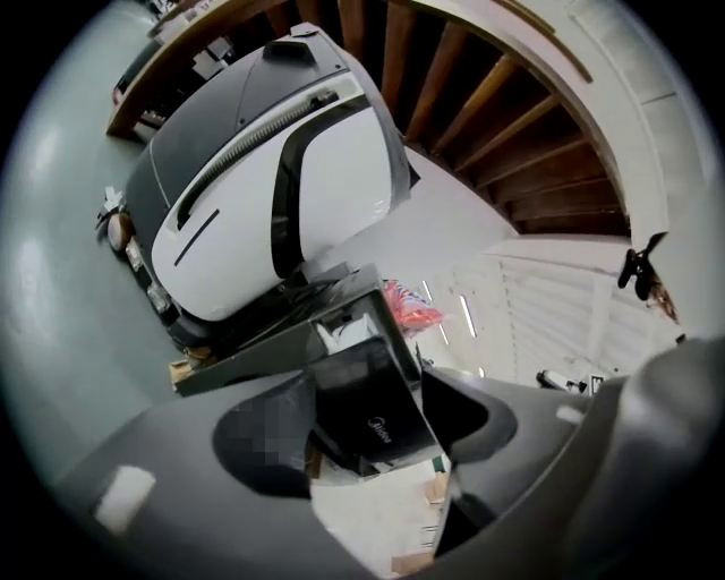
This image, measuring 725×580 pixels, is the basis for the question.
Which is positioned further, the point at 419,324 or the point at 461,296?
the point at 461,296

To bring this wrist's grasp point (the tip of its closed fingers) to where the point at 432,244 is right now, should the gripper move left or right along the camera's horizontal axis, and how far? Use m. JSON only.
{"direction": "right", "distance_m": 0.653}

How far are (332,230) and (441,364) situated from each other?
25.093 ft

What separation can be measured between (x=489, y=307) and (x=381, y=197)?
3517mm

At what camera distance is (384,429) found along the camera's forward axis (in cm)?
14.2

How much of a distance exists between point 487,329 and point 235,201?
4414 mm

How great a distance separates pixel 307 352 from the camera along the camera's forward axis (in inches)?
11.15

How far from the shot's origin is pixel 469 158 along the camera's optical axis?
40.84 inches

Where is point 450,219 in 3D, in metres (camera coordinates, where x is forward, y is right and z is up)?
(1.514, 0.835, 0.675)

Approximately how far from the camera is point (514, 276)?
1.96 m

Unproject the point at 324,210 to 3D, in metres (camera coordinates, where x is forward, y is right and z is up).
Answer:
(0.386, -0.099, 0.188)

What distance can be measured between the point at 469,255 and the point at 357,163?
67.72 inches

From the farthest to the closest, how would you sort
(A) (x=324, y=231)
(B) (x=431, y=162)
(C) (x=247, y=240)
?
(B) (x=431, y=162) > (A) (x=324, y=231) > (C) (x=247, y=240)

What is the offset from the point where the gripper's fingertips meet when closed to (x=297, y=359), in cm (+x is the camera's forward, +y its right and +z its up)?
(17.1, -13.0, -7.6)

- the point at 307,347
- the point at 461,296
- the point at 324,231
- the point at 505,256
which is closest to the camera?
the point at 307,347

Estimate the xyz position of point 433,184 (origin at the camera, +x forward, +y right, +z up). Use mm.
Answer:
(1415, 645, 986)

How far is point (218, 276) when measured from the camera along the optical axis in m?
0.36

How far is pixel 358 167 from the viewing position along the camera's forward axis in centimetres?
34.2

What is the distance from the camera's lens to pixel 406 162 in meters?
0.40

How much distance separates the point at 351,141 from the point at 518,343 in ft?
11.91

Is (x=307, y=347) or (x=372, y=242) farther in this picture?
(x=372, y=242)

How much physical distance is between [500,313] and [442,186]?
8.385ft

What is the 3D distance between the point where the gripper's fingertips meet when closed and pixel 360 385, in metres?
0.05

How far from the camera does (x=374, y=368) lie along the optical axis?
141mm

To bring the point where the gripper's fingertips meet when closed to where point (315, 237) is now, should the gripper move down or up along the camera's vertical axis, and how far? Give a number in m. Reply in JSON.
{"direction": "up", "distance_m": 0.186}

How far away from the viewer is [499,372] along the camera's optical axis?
133.73 inches

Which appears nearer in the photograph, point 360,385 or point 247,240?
point 360,385
